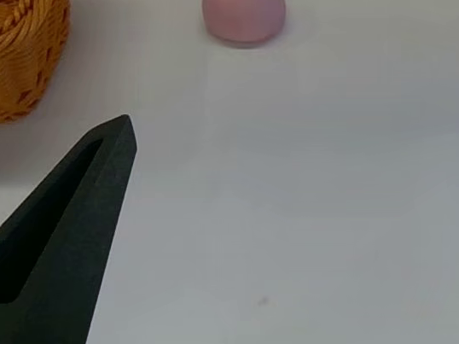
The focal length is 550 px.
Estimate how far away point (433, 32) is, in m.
0.41
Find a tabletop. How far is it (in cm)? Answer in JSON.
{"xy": [343, 209], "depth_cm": 30.9}
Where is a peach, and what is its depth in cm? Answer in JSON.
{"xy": [244, 2], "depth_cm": 38.3}
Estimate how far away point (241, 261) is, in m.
0.29
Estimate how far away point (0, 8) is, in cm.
43.5
